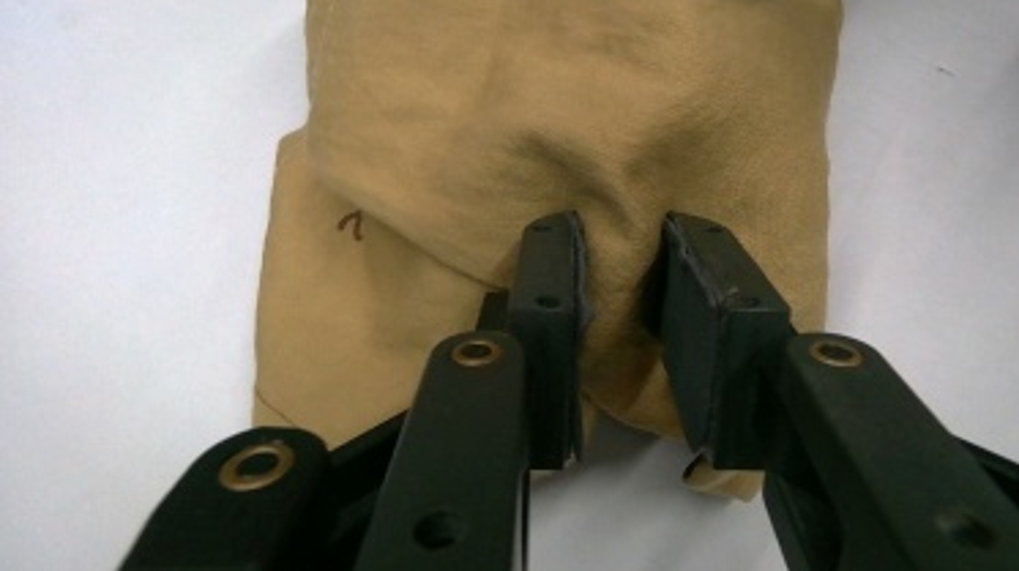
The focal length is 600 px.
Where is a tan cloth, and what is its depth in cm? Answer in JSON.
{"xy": [553, 75], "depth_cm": 9.5}
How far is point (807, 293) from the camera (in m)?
0.109
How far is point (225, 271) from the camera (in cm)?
14.9
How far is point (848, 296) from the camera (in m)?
0.145
